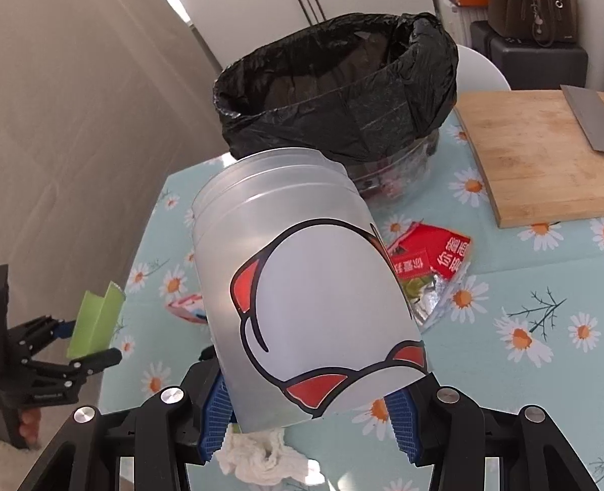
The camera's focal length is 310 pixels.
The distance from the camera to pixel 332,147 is 25.4 centimetres.
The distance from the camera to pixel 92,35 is 59.9 centimetres.
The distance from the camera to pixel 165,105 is 92.0 centimetres.
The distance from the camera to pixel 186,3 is 96.9 centimetres.
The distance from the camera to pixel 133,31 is 75.2 centimetres.
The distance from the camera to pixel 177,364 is 37.1 centimetres.
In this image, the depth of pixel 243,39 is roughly 114.2 centimetres.
